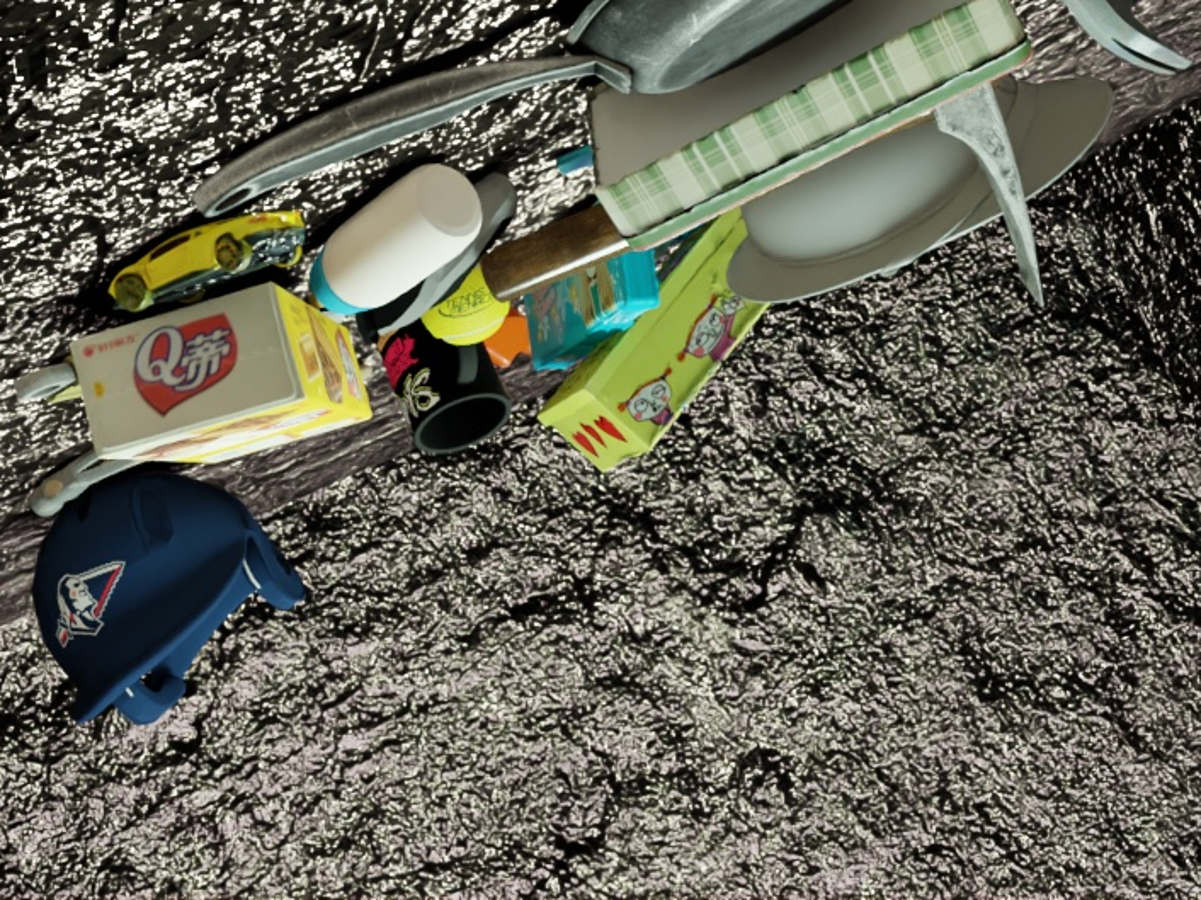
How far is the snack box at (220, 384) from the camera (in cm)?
86.5
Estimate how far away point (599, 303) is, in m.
1.177
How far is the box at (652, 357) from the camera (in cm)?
124.3
